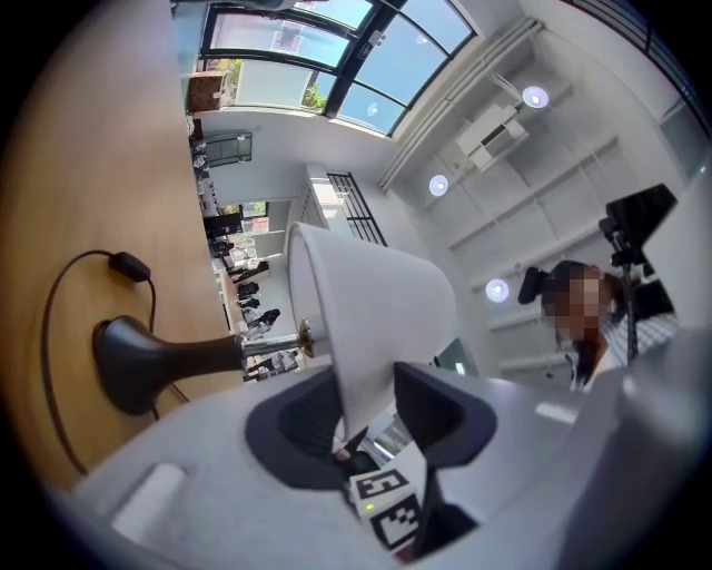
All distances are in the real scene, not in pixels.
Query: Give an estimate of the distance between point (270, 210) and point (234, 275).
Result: 9.2 ft.
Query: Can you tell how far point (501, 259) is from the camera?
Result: 12.0 ft.
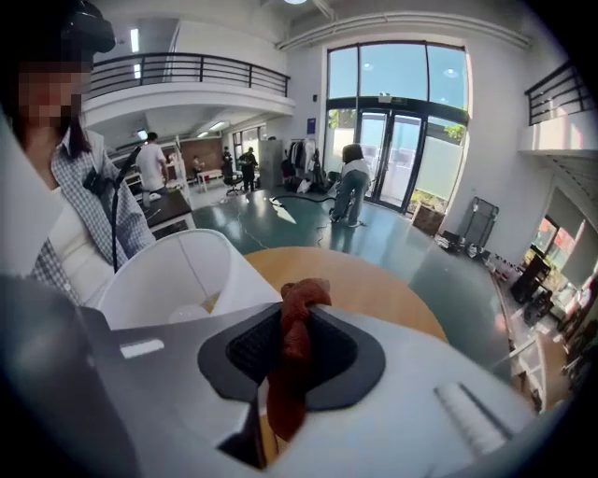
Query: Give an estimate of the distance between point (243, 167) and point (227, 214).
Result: 8.5 ft.
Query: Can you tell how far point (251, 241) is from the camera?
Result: 6.9 ft.
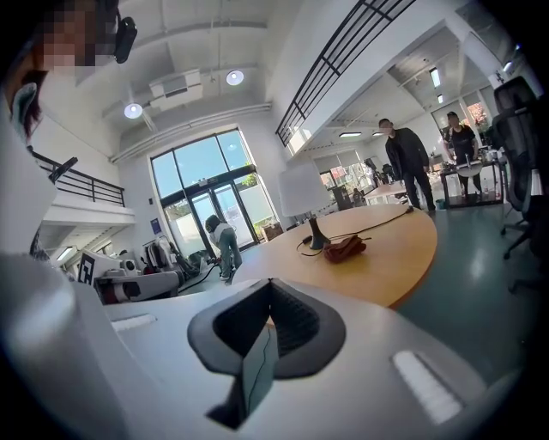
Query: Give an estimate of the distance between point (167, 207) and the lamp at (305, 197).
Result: 16.1 ft.
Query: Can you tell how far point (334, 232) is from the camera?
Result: 2.1 ft.
